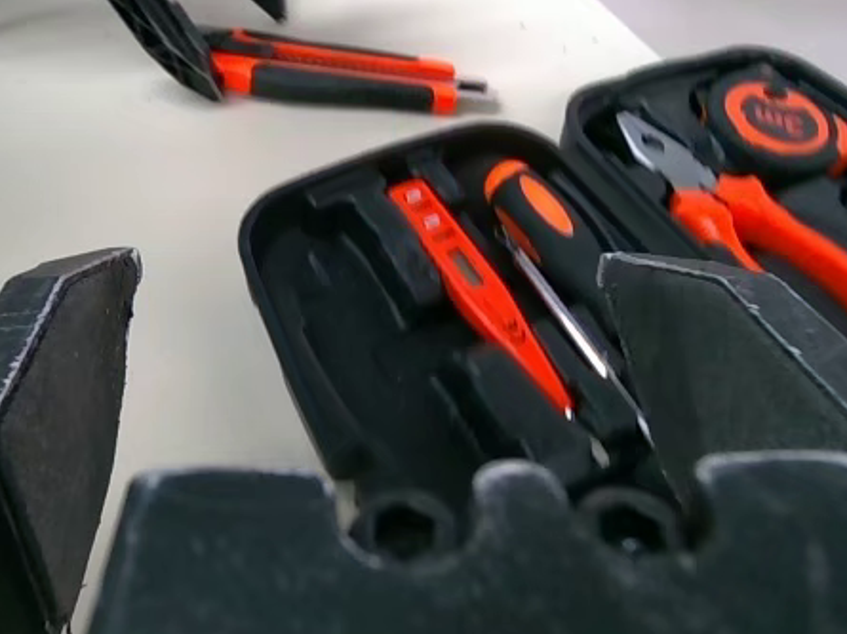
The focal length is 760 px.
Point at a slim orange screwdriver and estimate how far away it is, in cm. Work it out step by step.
Pixel: (469, 278)
Edge pixels: (398, 183), (566, 414)
Span in the image = √((566 - 398)² + (414 - 183)²) = 286 px
Physical span ≈ 10.5 cm
Depth = focal length × physical span / span in the image = 760 × 10.5 / 286 = 27.9 cm
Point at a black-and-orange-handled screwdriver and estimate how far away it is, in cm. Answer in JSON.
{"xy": [541, 208], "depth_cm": 28.5}
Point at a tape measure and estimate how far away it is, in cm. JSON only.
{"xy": [766, 120], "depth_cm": 31.7}
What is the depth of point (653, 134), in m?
0.316
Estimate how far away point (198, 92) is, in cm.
34.9
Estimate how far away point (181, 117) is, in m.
0.339
